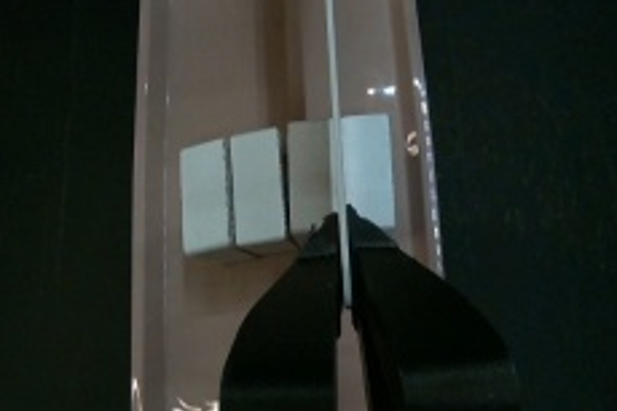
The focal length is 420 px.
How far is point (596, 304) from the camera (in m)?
0.20
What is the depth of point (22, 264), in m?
0.23
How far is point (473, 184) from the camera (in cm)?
21.2
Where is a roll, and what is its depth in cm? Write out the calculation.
Pixel: (258, 194)
Edges: (235, 195), (283, 190)
Size in pixels = √((283 - 235)² + (195 - 190)²) = 48 px
Real size ≈ 2.1 cm
Depth = focal length × real size / size in pixels = 420 × 2.1 / 48 = 18.4 cm
